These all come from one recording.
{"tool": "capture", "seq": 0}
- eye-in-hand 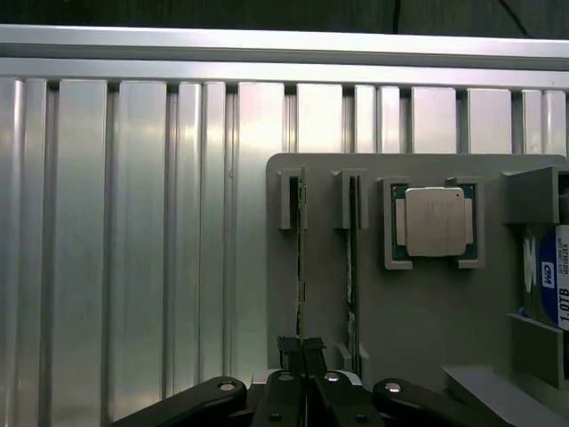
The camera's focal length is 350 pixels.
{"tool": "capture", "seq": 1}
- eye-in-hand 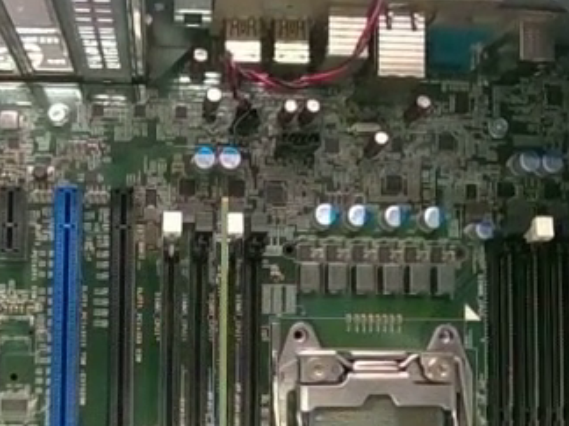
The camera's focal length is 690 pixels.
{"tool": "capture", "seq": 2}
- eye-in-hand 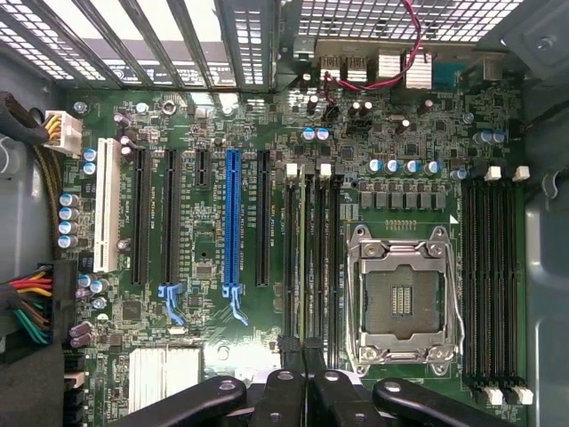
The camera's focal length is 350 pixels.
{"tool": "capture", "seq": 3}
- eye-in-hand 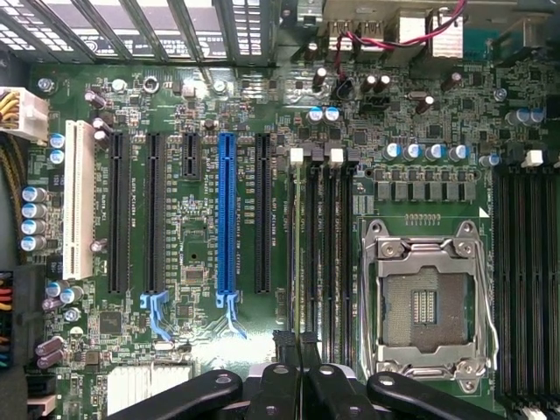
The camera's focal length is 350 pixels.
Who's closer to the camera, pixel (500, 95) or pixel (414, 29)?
Pixel (414, 29) is closer to the camera.
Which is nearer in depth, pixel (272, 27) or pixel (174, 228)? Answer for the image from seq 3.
It's pixel (272, 27).
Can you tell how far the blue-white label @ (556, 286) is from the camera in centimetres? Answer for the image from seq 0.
The depth is 20.0 cm.
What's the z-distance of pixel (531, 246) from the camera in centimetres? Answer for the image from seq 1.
Its depth is about 27.2 cm.
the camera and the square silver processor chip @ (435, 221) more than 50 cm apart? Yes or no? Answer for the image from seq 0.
No
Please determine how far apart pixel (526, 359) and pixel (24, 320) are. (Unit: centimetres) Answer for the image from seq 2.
Somewhere around 32.4 cm.
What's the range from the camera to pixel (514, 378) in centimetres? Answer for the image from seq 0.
Its depth is about 23.0 cm.
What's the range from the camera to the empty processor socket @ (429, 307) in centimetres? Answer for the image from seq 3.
Approximately 20.4 cm.
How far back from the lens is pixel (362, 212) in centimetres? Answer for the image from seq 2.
I'd say 24.5 cm.
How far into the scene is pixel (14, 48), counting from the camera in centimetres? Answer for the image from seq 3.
It's 18.5 cm away.
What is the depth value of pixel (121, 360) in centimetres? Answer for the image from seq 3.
The camera is 19.8 cm from pixel (121, 360).
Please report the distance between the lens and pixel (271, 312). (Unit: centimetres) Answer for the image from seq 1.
That's 26.0 cm.
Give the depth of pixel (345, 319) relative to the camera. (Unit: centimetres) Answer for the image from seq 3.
It's 20.2 cm away.
